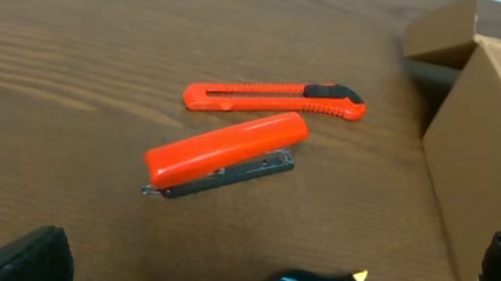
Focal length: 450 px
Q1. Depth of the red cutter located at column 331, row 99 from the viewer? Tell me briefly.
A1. Approximately 36.2 centimetres.

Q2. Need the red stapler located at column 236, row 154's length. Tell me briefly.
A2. About 9.9 centimetres, I think.

